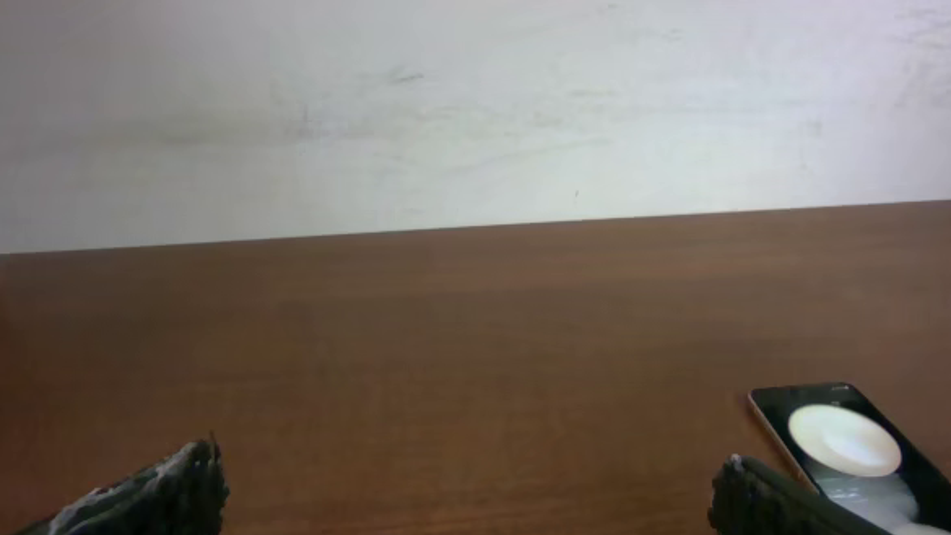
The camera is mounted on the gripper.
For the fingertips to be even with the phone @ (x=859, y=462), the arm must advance 6.1 in.
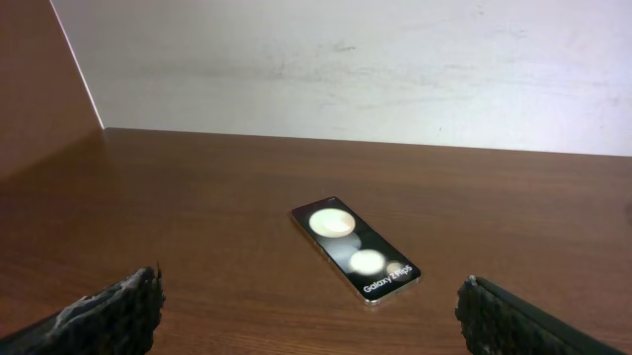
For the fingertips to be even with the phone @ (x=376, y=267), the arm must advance 7.5 in.
